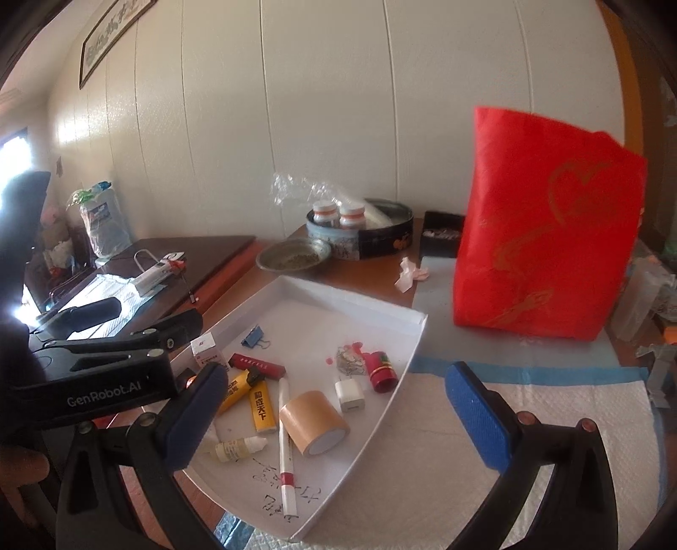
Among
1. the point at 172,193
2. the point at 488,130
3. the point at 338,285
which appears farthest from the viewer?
the point at 172,193

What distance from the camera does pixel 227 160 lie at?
31.69 inches

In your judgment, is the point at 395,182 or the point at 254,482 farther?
the point at 395,182

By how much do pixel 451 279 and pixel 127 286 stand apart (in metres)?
0.961

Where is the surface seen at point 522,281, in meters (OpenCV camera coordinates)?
(0.230, -0.005, 0.263)

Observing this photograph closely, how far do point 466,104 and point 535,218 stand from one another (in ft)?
1.639

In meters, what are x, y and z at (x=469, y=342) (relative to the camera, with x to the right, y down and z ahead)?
(0.185, 0.080, 0.324)

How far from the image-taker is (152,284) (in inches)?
25.71

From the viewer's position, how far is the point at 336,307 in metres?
0.399

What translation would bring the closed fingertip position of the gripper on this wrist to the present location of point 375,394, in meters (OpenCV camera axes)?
(0.042, 0.085, 0.145)

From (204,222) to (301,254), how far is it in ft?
2.238

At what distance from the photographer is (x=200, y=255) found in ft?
2.693

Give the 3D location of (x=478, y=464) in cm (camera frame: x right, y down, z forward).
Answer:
(14.0, 17.6, 18.4)

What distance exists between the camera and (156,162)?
0.896 metres

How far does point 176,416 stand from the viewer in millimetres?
69

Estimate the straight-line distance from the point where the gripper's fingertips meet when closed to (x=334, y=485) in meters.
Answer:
0.158

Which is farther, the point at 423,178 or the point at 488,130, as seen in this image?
the point at 423,178

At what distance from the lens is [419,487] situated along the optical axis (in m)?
0.178

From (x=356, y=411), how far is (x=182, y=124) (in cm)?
112.7

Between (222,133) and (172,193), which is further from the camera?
(172,193)

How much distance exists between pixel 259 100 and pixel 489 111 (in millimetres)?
738

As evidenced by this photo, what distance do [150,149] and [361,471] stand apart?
4.525 feet

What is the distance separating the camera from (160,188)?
0.971 m

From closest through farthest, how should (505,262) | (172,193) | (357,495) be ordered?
(357,495)
(505,262)
(172,193)

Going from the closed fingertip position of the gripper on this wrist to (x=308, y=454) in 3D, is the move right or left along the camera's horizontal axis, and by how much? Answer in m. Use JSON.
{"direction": "left", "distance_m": 0.027}

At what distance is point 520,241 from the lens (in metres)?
0.242

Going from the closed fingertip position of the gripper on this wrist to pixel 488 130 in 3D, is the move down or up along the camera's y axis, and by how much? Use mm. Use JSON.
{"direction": "up", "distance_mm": 197}
